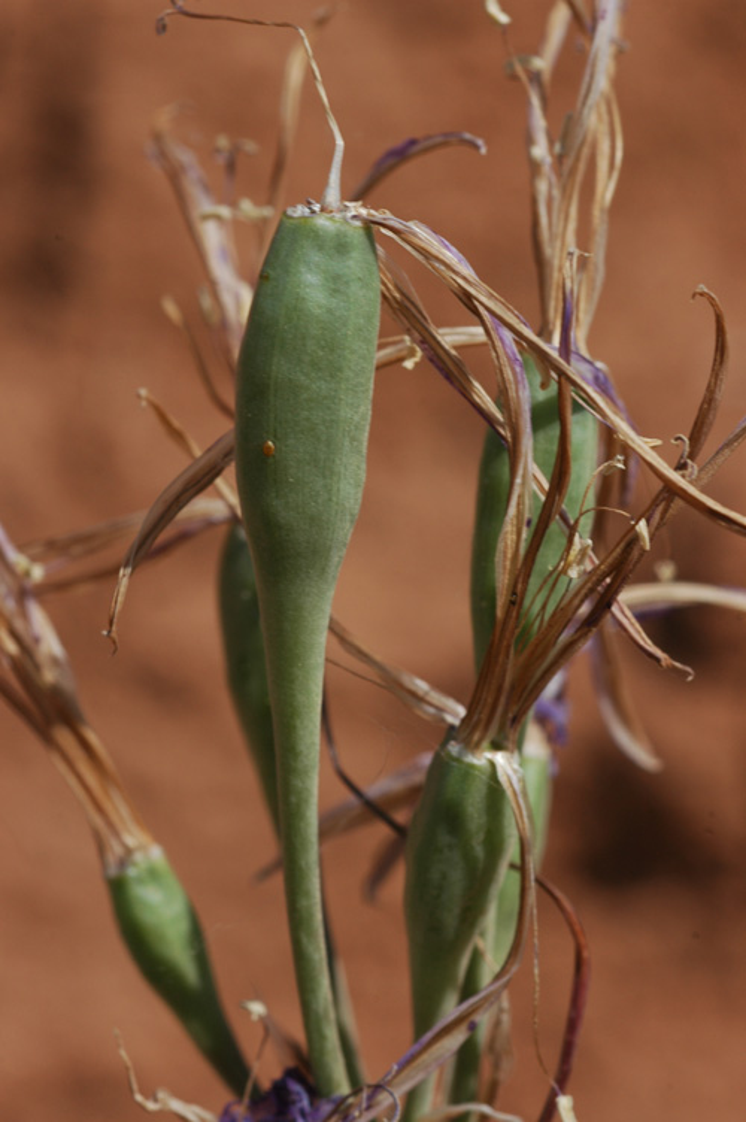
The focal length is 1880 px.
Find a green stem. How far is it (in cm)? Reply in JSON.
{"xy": [305, 825], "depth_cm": 14.1}
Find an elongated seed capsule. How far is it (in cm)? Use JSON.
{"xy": [308, 530], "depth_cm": 13.0}
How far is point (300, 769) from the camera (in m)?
0.139
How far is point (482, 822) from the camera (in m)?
0.140
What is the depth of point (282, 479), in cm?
12.8
